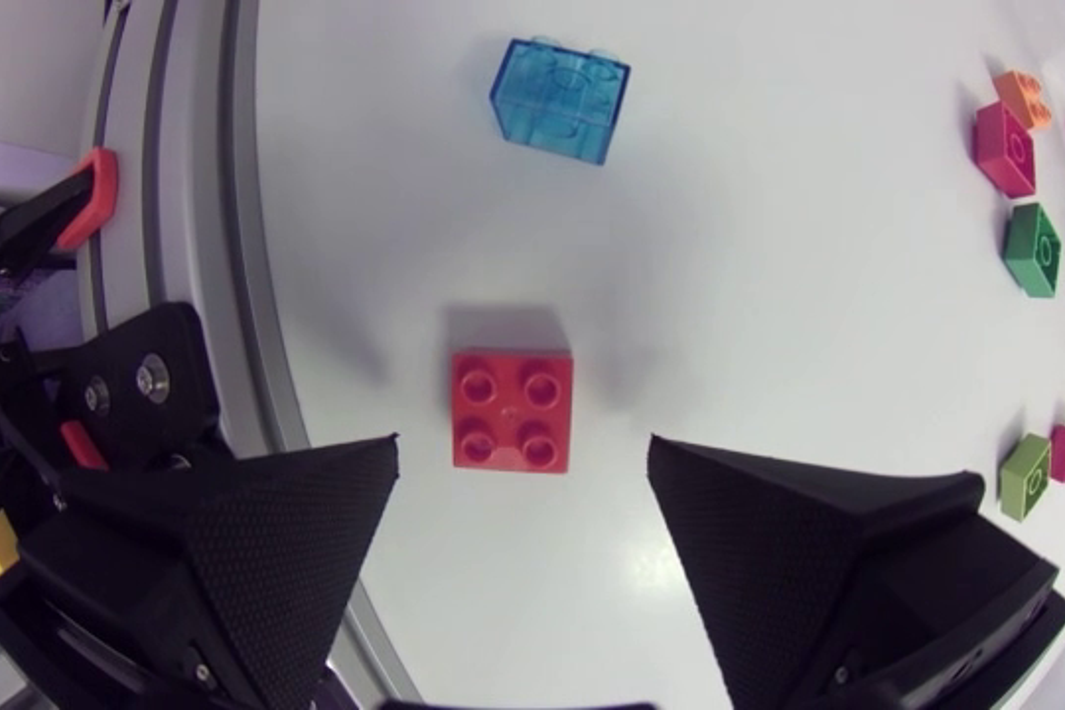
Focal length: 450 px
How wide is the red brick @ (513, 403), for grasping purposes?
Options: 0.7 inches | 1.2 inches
1.2 inches
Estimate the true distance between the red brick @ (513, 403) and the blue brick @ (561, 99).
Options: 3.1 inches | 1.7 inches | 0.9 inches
3.1 inches
